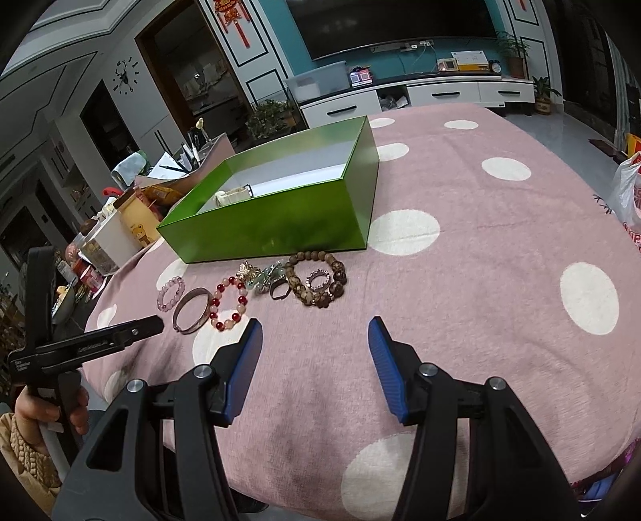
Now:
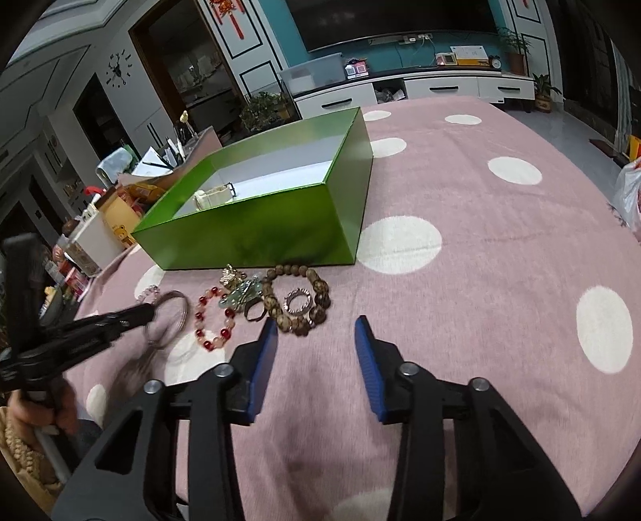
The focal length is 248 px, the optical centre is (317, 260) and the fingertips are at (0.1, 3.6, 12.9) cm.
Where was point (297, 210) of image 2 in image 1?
[314, 205]
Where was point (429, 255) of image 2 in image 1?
[429, 239]
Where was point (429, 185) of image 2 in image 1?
[429, 184]
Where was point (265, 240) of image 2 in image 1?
[284, 231]
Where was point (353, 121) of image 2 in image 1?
[361, 128]
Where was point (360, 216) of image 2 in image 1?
[370, 210]
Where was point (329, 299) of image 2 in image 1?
[346, 277]
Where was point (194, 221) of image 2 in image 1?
[216, 217]
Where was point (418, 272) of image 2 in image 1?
[420, 253]
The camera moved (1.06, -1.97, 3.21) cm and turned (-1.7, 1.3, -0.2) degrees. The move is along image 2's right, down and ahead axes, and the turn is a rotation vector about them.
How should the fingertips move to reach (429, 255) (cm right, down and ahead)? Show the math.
In image 1: (429, 239)
Lens distortion: small
Corrected for the turn = (429, 239) rotated by (1.7, -1.3, 0.2) degrees = (423, 232)
Parallax in y = 232 − 255 = -23 px
Pixels from centre = 232 − 260 = -28 px
Depth = (focal length × move down − pixels from centre × move ahead) ÷ parallax = (248 × (-1.97) − (-28) × 3.21) ÷ (-23) = (-488.56 − (-89.88)) ÷ (-23) = -398.68 ÷ (-23) = 17.3 cm
Right of the camera ≈ 8.4 cm
Down from the camera ≈ -0.4 cm
From the fingertips = (right, down, depth) − fingertips = (8.4, -0.4, 17.3) − (0.1, 3.6, 12.9) = (8.3, -4.0, 4.4) cm
Between the fingers? no
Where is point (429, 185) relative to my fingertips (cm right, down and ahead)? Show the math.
In image 1: (429, 184)
Lens distortion: too large to triangulate
Depth by eye ≈ 23.1 cm
Right of the camera ≈ 11.7 cm
Down from the camera ≈ -7.8 cm
From the fingertips = (right, down, depth) − fingertips = (11.7, -7.8, 23.1) − (0.1, 3.6, 12.9) = (11.6, -11.4, 10.2) cm
Between the fingers? no
